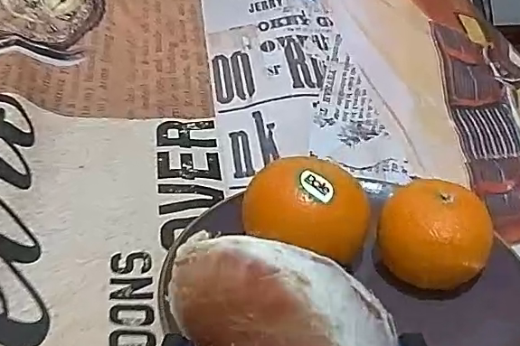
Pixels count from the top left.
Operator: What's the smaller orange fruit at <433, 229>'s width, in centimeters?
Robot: That'd be about 6.2 centimeters.
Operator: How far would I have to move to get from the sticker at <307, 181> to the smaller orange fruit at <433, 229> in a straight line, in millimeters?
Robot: Around 69 millimeters, point to point.
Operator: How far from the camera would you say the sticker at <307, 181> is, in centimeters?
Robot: About 27.2 centimeters from the camera.
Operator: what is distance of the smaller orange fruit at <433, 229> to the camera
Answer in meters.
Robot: 0.277 meters from the camera.
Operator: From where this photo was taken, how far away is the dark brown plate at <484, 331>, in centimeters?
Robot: 27.0 centimeters from the camera.
